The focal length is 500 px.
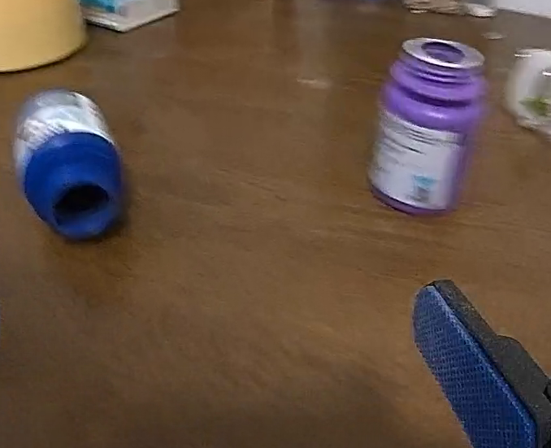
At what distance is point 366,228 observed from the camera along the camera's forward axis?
11.87 inches

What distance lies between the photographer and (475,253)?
28.5 centimetres

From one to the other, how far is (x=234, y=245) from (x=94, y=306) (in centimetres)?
8.7

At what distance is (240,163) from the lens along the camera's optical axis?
35.0 centimetres

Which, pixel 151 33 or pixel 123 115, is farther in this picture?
pixel 151 33

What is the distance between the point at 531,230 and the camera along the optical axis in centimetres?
29.9

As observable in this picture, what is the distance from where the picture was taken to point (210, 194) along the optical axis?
32.2 cm

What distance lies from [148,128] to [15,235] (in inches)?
5.69

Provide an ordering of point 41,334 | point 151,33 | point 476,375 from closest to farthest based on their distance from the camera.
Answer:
point 476,375 → point 41,334 → point 151,33

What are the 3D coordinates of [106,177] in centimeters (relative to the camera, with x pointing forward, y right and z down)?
(25.6, -9.0, -2.3)

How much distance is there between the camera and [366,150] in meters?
0.368

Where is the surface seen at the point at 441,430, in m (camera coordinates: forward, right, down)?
(0.201, 0.075, 0.093)

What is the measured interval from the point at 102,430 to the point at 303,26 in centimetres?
51.6

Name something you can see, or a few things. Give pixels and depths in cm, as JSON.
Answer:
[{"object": "purple bottle", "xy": [427, 132], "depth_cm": 27.2}]

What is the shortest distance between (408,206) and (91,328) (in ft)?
0.652

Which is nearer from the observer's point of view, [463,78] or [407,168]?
[463,78]

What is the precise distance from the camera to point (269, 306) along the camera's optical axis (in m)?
0.255

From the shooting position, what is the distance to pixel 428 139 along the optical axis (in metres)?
0.274
